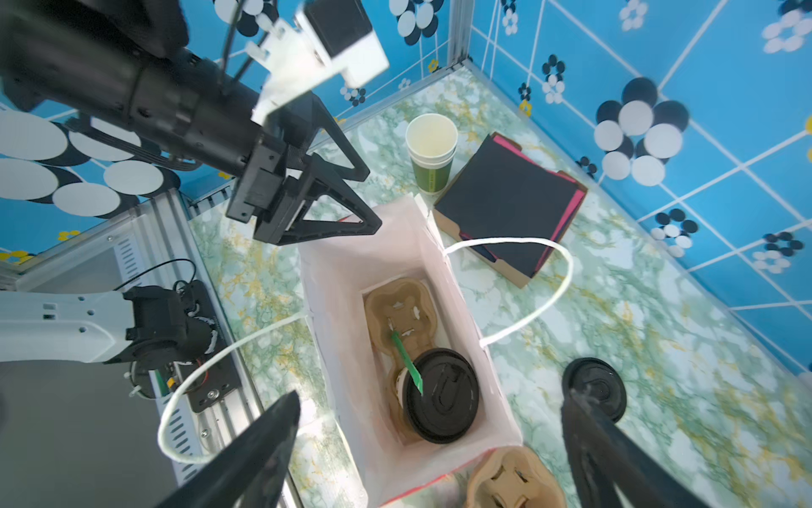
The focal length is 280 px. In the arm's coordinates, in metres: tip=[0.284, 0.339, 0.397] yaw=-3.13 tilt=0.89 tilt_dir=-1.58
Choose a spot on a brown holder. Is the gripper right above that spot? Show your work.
Brown holder: at (396, 303)
Where the gripper would land: (417, 394)
Offset right in the image ≈ -0.036 m
Offset up in the image ≈ 0.123 m
Image right, in the arm's axes = (cos(yaw), sin(yaw)) = (cos(-3.13), sin(-3.13)) = (-1.000, -0.012)
Image up, in the arm's axes = (-sin(yaw), cos(yaw)) = (0.012, -1.000)
Move = offset right · image right + offset up · image up = -0.036 · (-1.000, -0.012) + 0.123 · (0.012, -1.000) = (0.037, -0.123) m
Goal = tip + move = (0.284, 0.339) + (0.037, -0.123) = (0.321, 0.216) m
Distance to move = √(0.037² + (-0.123)²) = 0.128 m
Lined up (within 0.02 m)? 0.128 ≥ 0.02, so no
